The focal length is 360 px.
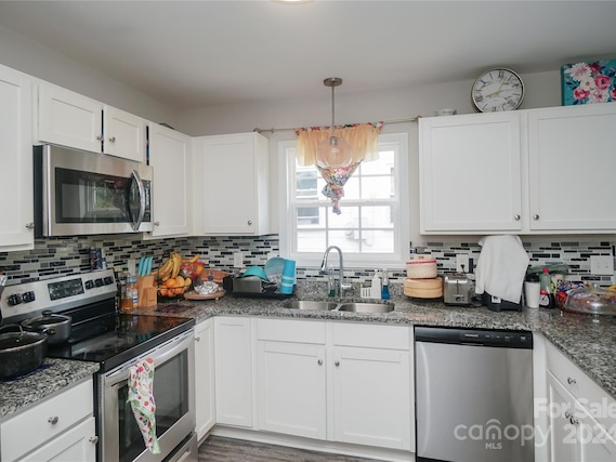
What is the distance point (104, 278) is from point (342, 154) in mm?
1706

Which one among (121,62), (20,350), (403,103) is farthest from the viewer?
(403,103)

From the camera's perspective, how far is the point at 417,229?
9.03ft

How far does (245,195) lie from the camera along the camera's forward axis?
2.78 meters

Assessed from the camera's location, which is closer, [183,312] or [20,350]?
[20,350]

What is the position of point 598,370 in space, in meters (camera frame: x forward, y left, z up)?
(1.37, -1.07, -0.52)

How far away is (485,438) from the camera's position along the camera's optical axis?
2.02m

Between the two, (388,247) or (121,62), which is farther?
(388,247)

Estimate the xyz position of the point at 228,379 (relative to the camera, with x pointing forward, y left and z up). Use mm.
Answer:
(2395, 526, -984)

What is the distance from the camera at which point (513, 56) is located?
89.1 inches

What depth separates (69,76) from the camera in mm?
2160

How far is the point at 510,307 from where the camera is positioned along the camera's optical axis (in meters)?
2.25

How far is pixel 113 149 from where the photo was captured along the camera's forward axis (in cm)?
204

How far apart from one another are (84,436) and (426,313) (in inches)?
71.7

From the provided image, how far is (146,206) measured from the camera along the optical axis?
2.24m

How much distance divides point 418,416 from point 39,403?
1860mm

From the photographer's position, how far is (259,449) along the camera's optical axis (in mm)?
2350

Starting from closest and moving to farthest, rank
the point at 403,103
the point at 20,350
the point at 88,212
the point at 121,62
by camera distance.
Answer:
the point at 20,350, the point at 88,212, the point at 121,62, the point at 403,103

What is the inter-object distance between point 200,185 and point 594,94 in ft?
8.97

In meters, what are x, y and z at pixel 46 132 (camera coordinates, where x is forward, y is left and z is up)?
(1.63, 1.20, 0.45)

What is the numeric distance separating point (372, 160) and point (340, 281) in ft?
3.09

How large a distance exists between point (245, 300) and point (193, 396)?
73 centimetres

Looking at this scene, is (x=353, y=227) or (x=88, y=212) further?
(x=353, y=227)
